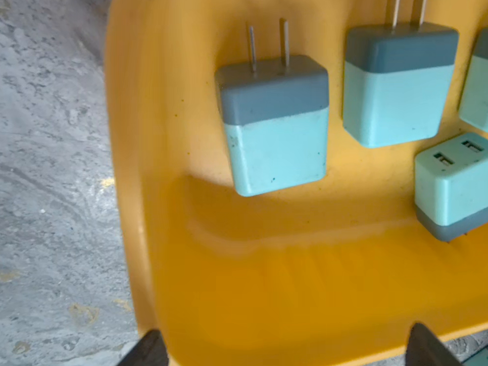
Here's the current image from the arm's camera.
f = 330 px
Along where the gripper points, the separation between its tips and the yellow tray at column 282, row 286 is 2.2 inches.
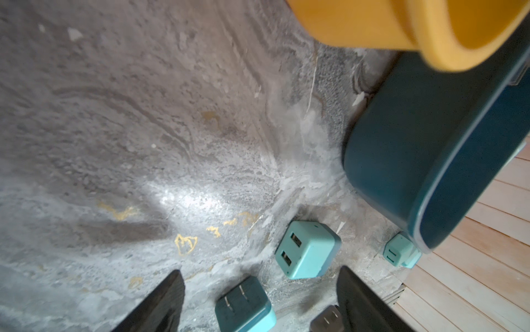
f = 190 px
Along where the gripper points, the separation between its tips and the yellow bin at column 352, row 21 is 0.7 inches.
